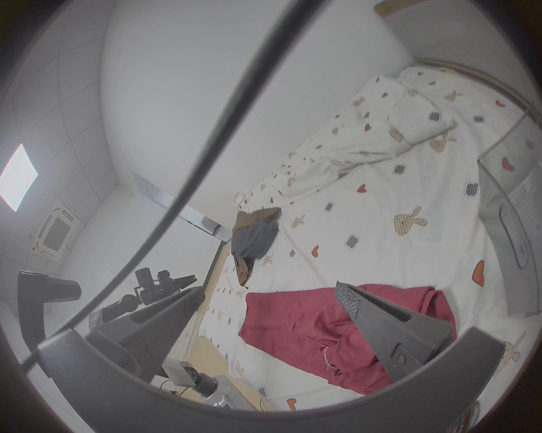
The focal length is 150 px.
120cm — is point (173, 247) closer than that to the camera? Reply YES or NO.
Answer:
NO.
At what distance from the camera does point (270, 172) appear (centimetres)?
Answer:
130.4cm.
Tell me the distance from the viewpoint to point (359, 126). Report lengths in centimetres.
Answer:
53.2cm.
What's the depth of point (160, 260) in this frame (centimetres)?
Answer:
251.5cm.
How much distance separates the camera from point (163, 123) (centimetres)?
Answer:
108.2cm.
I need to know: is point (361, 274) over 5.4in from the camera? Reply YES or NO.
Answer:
YES.
